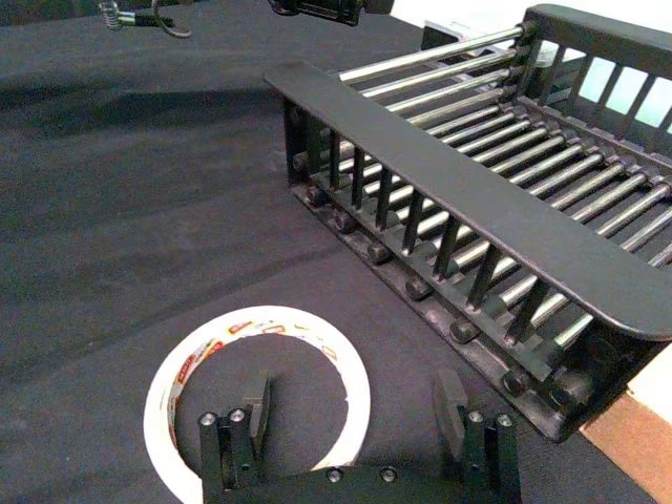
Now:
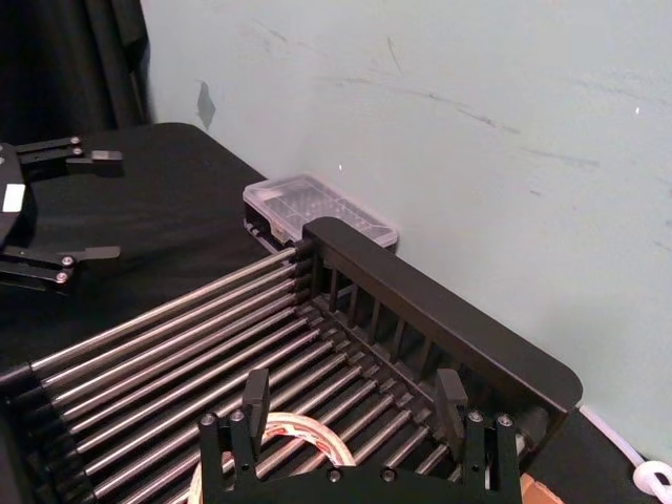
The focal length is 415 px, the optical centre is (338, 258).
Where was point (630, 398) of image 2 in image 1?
out of view
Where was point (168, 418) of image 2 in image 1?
hidden
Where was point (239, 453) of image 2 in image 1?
on the gripper
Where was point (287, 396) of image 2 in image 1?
[519, 159]
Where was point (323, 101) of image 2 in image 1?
out of view
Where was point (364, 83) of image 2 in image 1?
out of view
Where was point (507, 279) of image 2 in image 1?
out of view
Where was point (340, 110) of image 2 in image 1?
out of view
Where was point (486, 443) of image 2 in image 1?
on the gripper
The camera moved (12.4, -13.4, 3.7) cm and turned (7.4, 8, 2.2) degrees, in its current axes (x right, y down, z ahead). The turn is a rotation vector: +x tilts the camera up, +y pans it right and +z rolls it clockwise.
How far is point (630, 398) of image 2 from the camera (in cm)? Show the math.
Match in image 1: out of view, so can't triangulate
Depth by eye: about 28.3 cm
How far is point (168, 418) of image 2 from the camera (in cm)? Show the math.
Match in image 1: hidden, so can't triangulate
Depth by eye: about 26.7 cm
